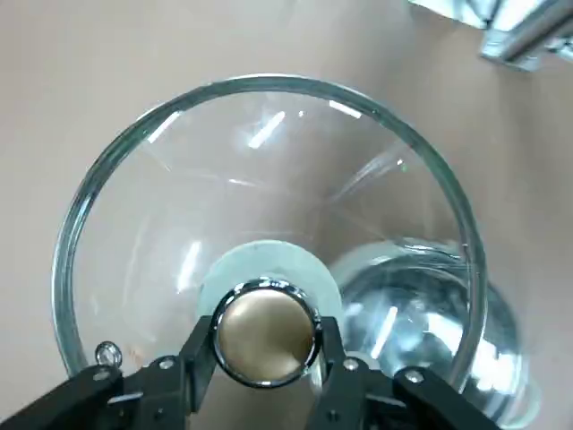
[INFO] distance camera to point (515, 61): 50.5 cm.
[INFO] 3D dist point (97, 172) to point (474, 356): 17.0 cm.
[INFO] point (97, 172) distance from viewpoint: 13.4 cm.
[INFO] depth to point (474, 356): 14.4 cm.
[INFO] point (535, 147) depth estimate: 51.3 cm.
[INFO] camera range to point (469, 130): 51.3 cm.
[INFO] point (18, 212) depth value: 50.4 cm.
